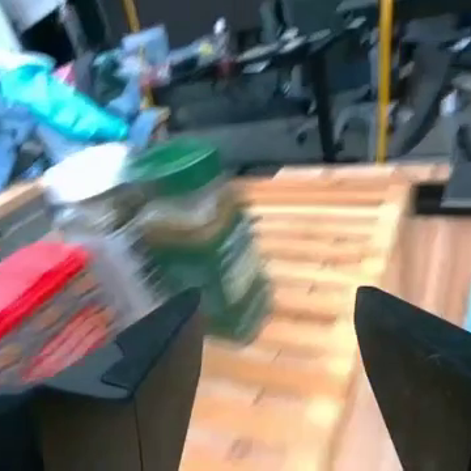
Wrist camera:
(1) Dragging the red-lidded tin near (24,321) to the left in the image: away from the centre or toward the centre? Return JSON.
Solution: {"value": "away from the centre"}
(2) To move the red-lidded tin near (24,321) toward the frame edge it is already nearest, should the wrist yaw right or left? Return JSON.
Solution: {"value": "right"}
